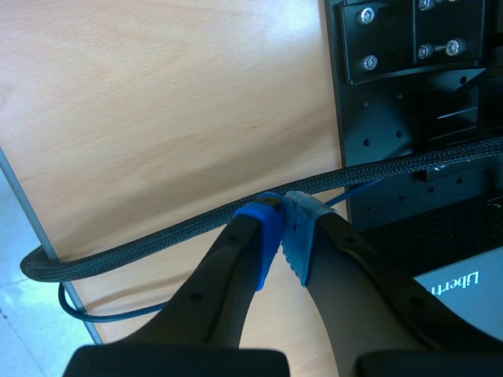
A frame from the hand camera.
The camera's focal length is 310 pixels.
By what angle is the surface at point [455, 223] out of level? Roughly 88 degrees
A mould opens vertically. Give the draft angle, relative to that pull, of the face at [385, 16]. Roughly 83 degrees
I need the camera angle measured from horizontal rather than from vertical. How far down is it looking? Roughly 67 degrees
